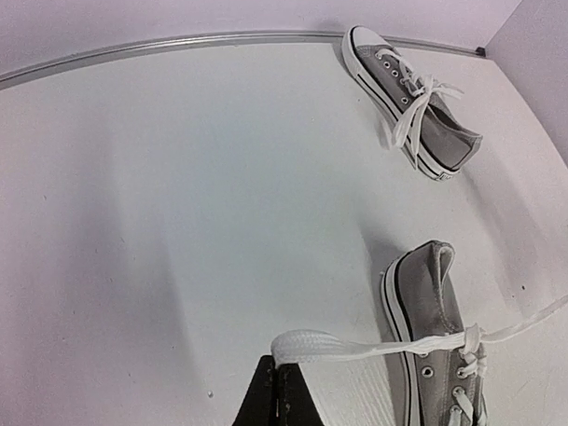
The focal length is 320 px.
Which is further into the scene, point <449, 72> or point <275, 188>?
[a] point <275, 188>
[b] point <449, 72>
b
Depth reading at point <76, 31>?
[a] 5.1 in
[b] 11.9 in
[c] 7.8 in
b
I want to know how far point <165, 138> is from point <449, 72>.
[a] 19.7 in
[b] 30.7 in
a
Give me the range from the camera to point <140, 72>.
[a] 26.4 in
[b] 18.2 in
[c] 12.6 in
c
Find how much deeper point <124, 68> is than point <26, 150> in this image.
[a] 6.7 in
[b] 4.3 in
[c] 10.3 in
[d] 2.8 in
d
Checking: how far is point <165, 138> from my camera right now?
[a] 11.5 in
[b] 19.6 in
a
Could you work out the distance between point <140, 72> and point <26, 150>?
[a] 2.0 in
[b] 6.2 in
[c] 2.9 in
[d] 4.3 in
b
